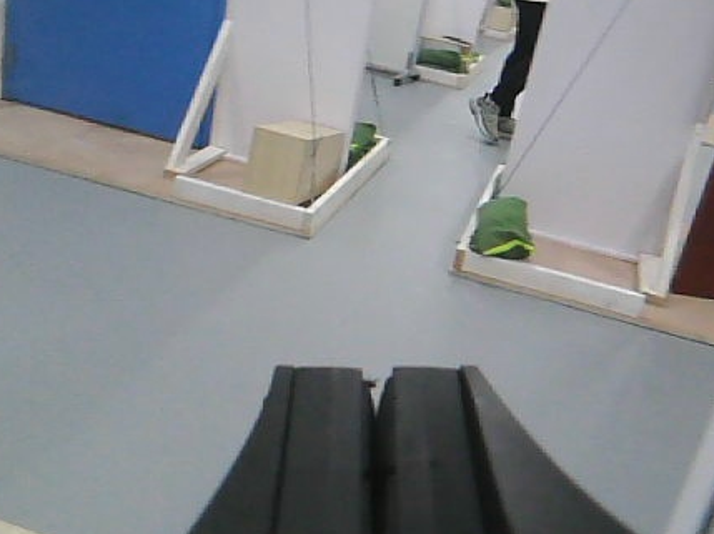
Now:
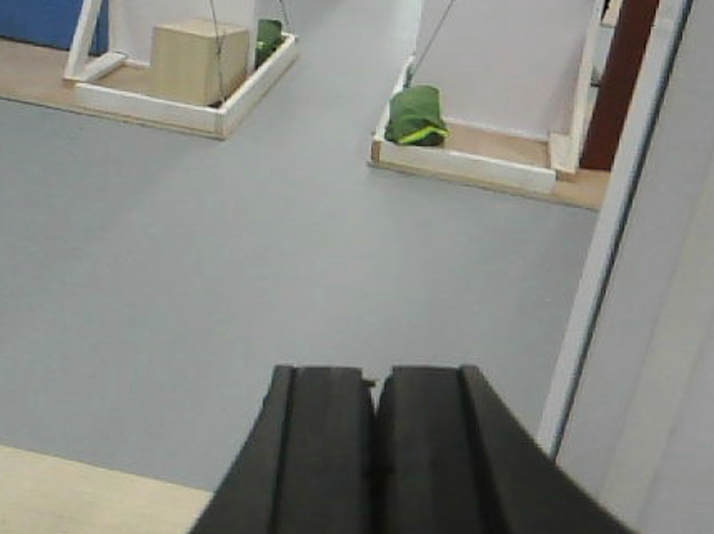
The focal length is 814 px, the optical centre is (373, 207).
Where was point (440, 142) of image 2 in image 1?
[525, 256]
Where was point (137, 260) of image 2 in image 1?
[215, 357]
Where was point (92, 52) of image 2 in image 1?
[195, 145]
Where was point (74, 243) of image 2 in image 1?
[157, 335]
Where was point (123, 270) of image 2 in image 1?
[201, 367]
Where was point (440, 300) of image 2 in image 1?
hidden
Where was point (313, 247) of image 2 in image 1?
[390, 357]
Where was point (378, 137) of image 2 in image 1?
[463, 246]
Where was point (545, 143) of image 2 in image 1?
[634, 264]
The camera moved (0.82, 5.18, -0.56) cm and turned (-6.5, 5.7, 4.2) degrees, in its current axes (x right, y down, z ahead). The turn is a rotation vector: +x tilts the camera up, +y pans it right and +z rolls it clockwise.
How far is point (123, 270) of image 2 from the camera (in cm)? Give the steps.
In image 1: (201, 367)
Lens distortion: small
Without the rotation = (201, 367) rotated by (6.5, -5.7, -4.2) degrees = (127, 291)
Parallax in y = 291 - 270 = 21 px
Pixels from centre = 291 - 207 = 84 px
Depth = (focal length · move down - pixels from centre · move ahead) / parallax = (814 · 5.18 - 84 · (-0.56)) / 21 = (4216.52 - (-47.04)) / 21 = 4263.56 / 21 = 203.0 cm
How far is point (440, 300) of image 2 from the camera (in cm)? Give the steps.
In image 1: hidden, so can't triangulate
Depth ≈ 212.5 cm
